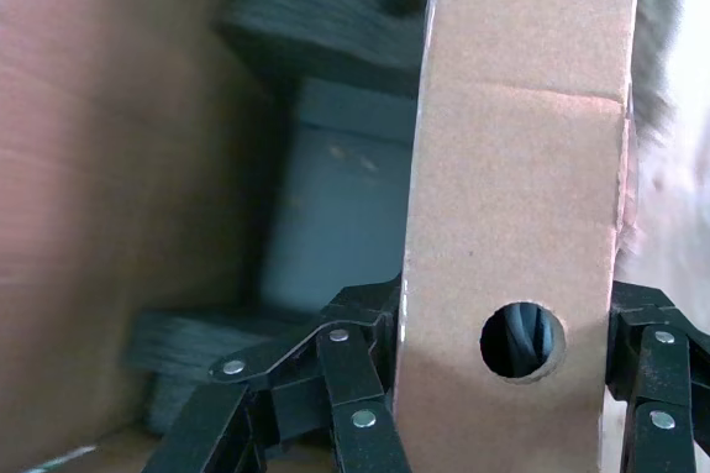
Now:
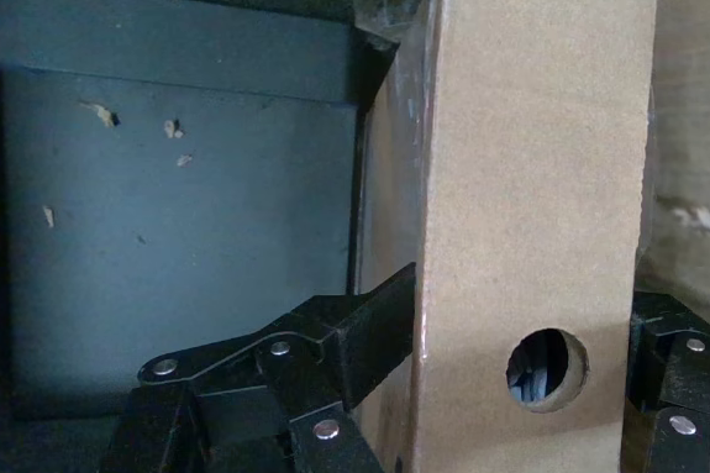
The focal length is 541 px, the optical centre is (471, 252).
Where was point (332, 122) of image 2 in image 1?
hidden
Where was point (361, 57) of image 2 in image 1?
hidden
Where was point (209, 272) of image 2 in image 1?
[357, 242]
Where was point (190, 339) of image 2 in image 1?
[338, 282]
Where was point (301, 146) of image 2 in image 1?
hidden
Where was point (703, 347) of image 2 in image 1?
on the gripper
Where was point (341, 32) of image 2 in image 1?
hidden
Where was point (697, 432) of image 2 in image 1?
on the gripper
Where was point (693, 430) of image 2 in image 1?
on the gripper
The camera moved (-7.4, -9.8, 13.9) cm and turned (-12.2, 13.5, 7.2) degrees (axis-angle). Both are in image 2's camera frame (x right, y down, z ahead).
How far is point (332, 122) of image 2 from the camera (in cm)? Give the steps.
In image 1: hidden, so can't triangulate
Depth by eye ≈ 29.3 cm
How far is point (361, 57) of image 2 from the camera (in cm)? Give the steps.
In image 1: hidden, so can't triangulate
Depth by eye ≈ 28.6 cm
